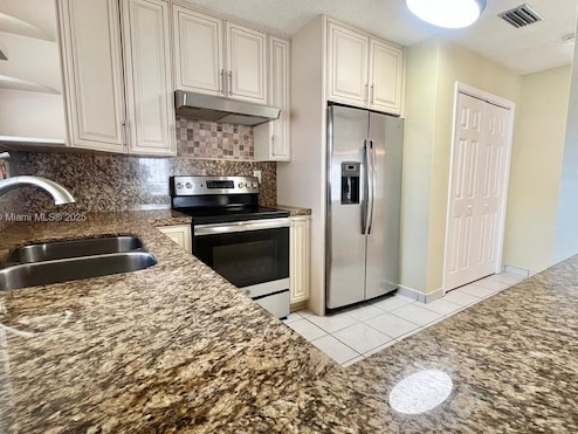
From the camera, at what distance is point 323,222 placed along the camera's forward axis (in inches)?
101

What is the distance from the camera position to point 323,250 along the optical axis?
2588 millimetres

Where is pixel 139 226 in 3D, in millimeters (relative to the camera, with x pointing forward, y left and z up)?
(1841, 840, -55)

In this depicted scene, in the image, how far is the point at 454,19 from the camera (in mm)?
1977

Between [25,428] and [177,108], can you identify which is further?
[177,108]

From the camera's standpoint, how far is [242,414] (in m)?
0.37

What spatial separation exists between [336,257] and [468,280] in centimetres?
174

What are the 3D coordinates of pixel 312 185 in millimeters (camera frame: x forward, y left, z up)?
(2596, -219, 266)

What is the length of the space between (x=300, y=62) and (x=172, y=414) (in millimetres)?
2760

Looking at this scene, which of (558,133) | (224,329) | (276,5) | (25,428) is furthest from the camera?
(558,133)

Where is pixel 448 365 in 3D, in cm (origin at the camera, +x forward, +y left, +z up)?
(41, -23, -21)

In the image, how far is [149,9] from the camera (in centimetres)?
221

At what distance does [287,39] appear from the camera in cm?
275

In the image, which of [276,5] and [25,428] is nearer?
[25,428]

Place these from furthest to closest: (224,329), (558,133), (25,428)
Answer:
(558,133)
(224,329)
(25,428)

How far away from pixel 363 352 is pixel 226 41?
101 inches

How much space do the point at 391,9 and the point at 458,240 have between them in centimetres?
221

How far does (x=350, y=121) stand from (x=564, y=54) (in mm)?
2324

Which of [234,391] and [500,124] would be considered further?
[500,124]

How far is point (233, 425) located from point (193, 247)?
1922 millimetres

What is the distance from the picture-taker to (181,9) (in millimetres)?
2307

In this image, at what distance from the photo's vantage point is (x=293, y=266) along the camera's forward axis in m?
2.66

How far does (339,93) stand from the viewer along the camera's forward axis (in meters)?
2.49
